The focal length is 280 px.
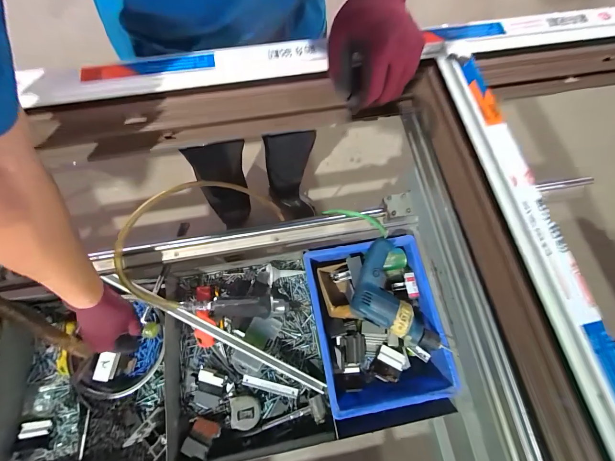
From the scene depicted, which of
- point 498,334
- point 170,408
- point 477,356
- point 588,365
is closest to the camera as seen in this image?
point 588,365

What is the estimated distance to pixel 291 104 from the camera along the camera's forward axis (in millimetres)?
454

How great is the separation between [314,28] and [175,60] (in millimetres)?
313

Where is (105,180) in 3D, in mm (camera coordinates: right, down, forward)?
(-917, -227, 1280)

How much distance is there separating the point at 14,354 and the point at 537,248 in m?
0.989

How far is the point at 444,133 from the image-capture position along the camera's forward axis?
1.309ft

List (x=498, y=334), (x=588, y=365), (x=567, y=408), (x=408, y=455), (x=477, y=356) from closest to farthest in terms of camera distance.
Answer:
(x=588, y=365), (x=567, y=408), (x=498, y=334), (x=477, y=356), (x=408, y=455)

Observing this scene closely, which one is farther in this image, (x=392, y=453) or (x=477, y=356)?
(x=392, y=453)

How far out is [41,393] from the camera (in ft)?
2.117

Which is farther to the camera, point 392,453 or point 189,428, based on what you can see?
point 392,453

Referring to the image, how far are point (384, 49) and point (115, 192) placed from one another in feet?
4.570

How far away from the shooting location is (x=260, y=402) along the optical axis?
2.099ft

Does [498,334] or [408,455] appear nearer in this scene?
[498,334]

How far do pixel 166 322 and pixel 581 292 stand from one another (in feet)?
2.304

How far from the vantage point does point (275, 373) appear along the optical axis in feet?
2.176

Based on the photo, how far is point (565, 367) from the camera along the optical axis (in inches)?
11.02

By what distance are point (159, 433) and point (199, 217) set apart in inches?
30.89

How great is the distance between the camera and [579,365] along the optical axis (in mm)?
263

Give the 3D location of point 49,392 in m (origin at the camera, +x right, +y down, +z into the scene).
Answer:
(-0.592, 0.371, 0.646)

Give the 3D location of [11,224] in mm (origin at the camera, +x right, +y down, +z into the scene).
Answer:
(-305, -6, 290)

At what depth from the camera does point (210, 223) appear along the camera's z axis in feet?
3.943

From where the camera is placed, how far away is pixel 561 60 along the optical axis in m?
0.664

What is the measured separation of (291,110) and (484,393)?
532 mm
